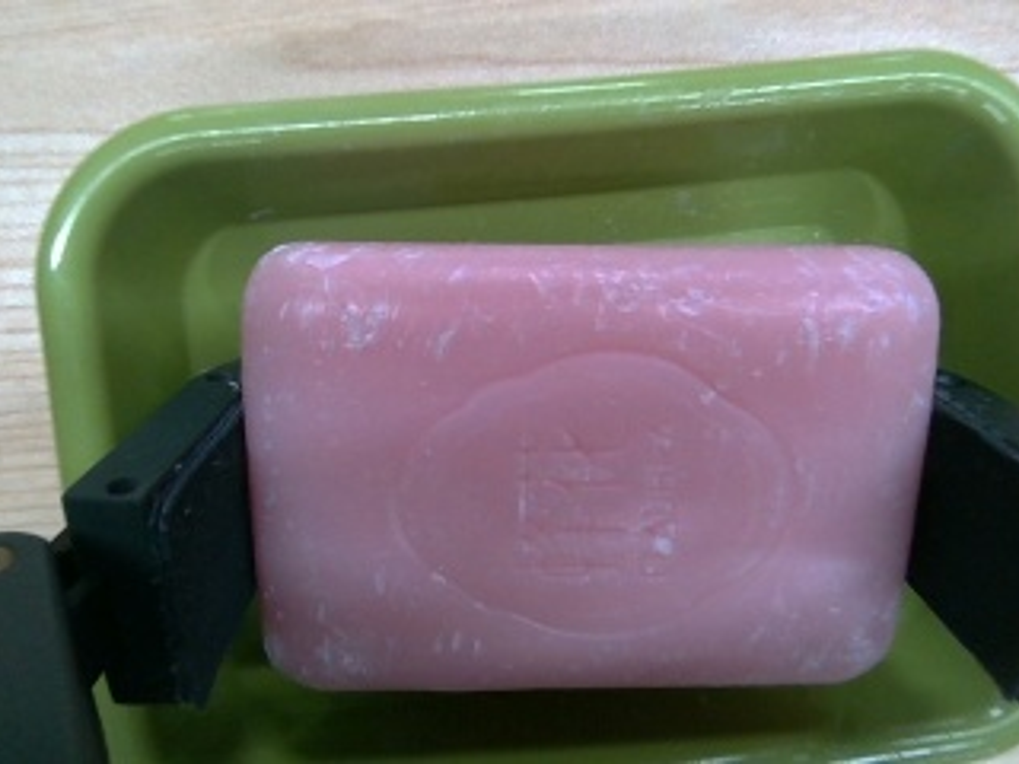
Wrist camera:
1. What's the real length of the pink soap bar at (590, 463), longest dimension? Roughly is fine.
My estimate is 73 millimetres.
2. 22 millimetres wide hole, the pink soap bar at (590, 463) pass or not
No
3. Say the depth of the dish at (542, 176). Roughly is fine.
About 96 millimetres from the camera.
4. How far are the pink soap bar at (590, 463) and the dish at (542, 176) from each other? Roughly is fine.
Roughly 44 millimetres in a straight line.
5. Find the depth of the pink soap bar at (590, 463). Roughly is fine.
About 73 millimetres from the camera.
